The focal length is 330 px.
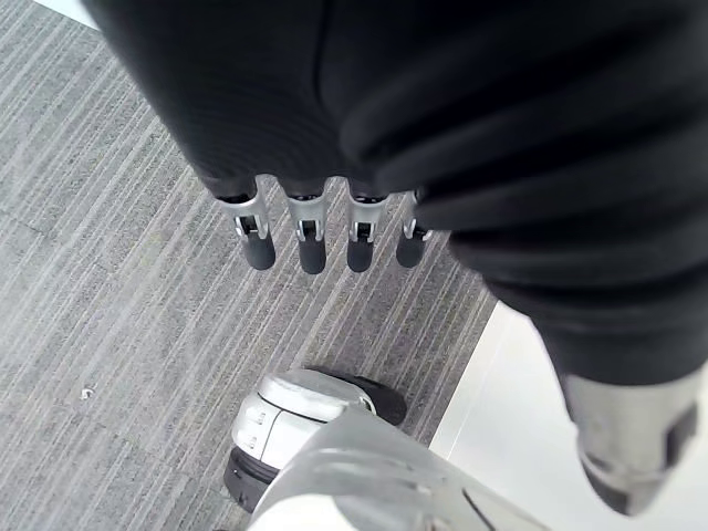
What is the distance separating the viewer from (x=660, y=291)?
0.067 m

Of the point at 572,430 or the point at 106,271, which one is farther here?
the point at 106,271

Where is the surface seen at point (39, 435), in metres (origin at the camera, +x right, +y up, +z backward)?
(-0.526, -0.258, -0.530)

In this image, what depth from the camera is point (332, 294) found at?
1.854 ft

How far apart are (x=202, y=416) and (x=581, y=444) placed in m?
0.569

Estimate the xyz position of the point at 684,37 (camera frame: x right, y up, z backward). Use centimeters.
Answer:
(4.1, 3.1, -4.2)

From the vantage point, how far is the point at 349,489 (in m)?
0.116

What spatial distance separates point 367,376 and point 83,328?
0.471 m

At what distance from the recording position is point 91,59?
585 millimetres

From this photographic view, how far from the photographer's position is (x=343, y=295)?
0.566 meters

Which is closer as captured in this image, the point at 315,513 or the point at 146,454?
the point at 315,513

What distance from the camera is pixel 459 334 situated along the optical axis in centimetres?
57.2

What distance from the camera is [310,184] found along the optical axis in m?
0.100

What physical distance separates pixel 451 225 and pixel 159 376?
0.609m

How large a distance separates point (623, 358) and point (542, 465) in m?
0.367

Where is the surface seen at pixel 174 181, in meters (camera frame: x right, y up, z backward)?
(-0.327, 0.160, -0.572)

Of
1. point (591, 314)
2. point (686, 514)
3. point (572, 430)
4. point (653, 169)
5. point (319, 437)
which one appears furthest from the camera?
point (572, 430)

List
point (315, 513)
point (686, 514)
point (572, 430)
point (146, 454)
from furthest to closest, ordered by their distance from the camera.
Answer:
point (146, 454) → point (572, 430) → point (686, 514) → point (315, 513)

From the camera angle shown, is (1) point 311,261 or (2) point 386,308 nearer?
(1) point 311,261

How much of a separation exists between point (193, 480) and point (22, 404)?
1.015 feet

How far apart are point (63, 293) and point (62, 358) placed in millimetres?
106

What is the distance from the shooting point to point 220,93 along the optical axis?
0.065 metres

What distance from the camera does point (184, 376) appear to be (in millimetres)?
542
